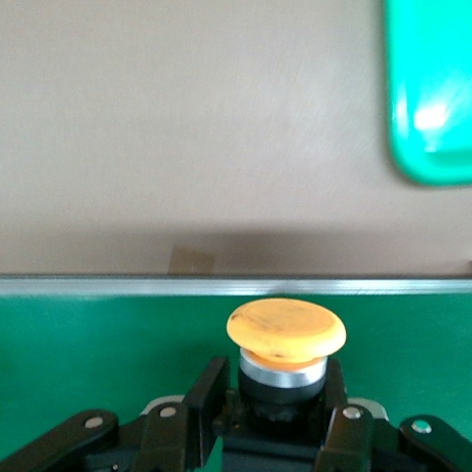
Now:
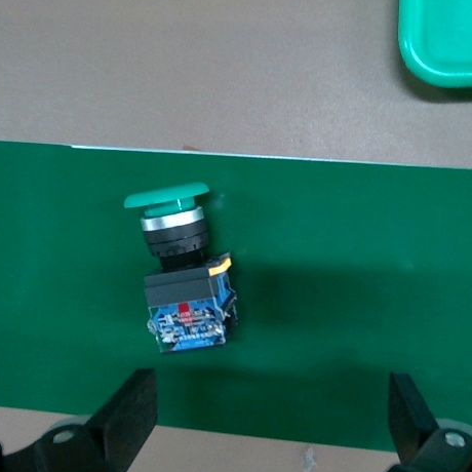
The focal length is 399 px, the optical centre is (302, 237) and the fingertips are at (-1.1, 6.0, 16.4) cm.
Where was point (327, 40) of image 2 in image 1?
[315, 131]
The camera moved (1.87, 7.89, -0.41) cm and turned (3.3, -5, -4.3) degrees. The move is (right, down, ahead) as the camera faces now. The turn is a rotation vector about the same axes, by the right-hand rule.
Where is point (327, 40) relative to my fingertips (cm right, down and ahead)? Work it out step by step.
In image 1: (315, 131)
Lens distortion: small
Corrected for the turn = (315, 131) rotated by (-3.3, 5, 4.3) degrees = (357, 157)
Shift in y = 157 − 40 = 117 px
Pixels from centre = 157 − 237 = -80 px
Depth = (focal length × move down − pixels from centre × move ahead) ÷ shift = (399 × 7.89 − (-80) × (-0.41)) ÷ 117 = (3148.11 − 32.8) ÷ 117 = 3115.31 ÷ 117 = 26.6 cm
Right of the camera = (x − centre x) × depth ÷ focal length = (327 − 302) × 26.6 ÷ 399 = 1.7 cm
Down from the camera = (y − centre y) × depth ÷ focal length = (40 − 237) × 26.6 ÷ 399 = -13.1 cm
From the fingertips = (right, down, depth) − fingertips = (1.7, -13.1, 26.6) − (-1.1, 6.0, 16.4) = (2.8, -19.1, 10.2) cm
Would closing now pinch that exact spot? no
